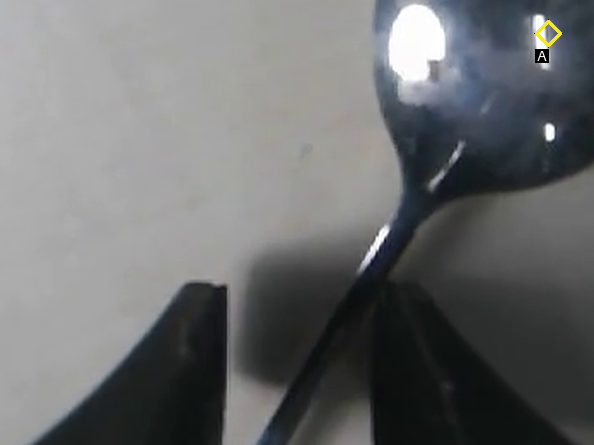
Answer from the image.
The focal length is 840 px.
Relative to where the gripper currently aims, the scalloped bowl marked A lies 3.1 cm to the right and 4.4 cm up.
